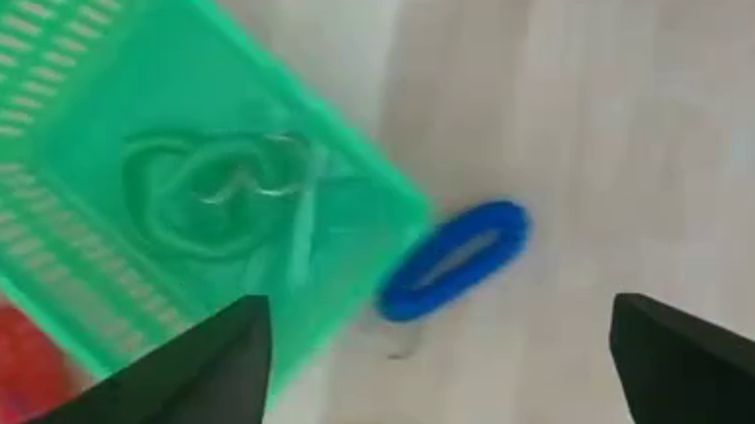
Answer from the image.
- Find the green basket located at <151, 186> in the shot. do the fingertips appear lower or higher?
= lower
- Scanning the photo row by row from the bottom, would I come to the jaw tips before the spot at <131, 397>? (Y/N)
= N
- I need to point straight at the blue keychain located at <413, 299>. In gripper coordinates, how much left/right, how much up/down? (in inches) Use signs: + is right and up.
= [0.1, -2.3]
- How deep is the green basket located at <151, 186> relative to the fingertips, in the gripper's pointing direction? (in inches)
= 5.6
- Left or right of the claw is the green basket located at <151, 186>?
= left
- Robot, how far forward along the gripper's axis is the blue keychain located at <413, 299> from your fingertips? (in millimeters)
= 114
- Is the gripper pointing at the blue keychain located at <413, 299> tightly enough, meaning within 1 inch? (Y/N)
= N
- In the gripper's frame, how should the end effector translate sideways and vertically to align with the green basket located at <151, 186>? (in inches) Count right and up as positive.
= [-3.9, -0.9]
